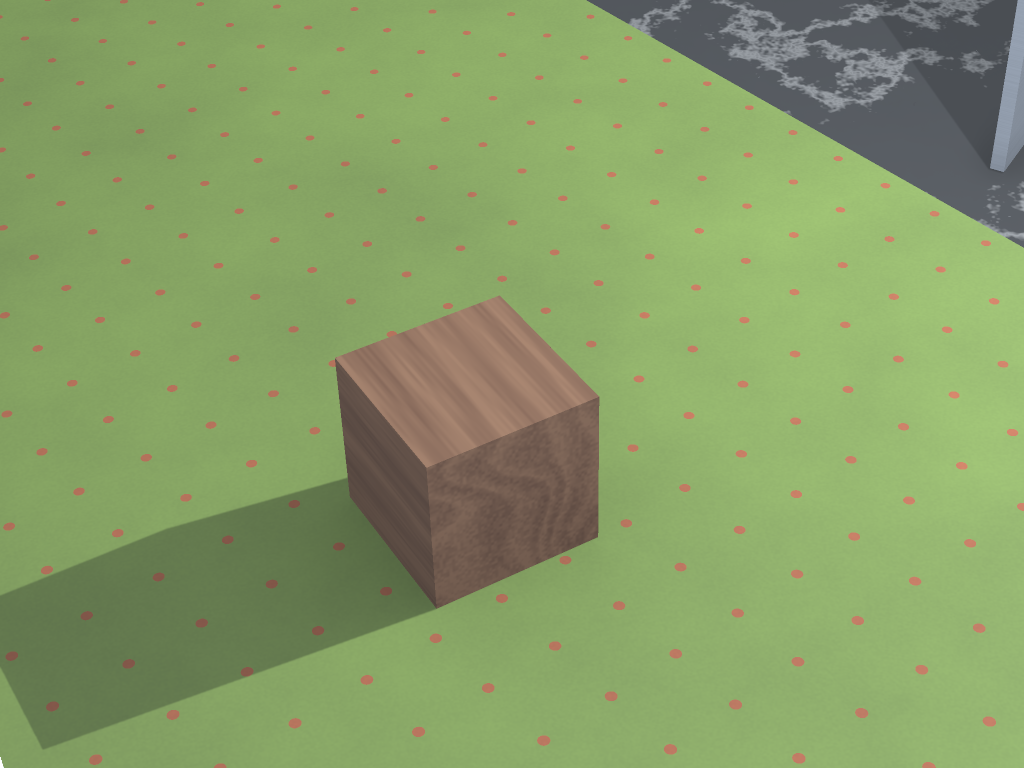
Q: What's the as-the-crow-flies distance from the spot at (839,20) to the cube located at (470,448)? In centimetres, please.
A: 178.7
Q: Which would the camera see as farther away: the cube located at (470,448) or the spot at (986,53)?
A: spot at (986,53)
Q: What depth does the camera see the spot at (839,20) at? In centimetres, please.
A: 206.1
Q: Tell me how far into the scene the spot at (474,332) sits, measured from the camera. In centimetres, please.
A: 38.7
